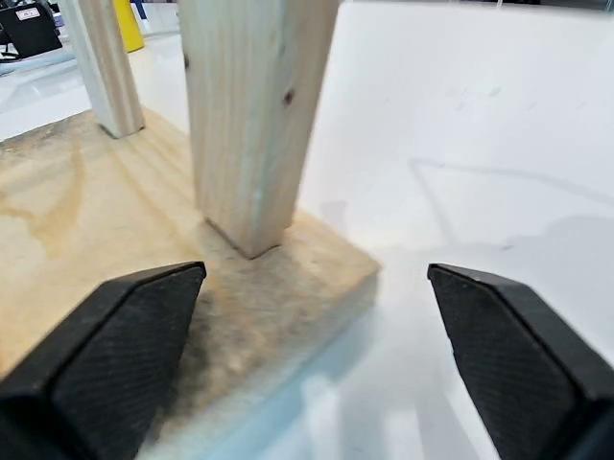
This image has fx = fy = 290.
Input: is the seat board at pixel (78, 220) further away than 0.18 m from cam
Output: No.
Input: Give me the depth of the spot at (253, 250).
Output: That's 0.107 m.
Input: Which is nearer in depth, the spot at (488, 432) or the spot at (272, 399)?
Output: The closer one is the spot at (488, 432).
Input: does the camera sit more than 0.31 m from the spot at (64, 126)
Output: No.
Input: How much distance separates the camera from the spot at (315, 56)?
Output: Its depth is about 0.078 m.
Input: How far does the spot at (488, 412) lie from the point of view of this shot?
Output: Looks like 0.068 m.
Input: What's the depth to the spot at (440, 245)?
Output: The camera is 0.141 m from the spot at (440, 245).
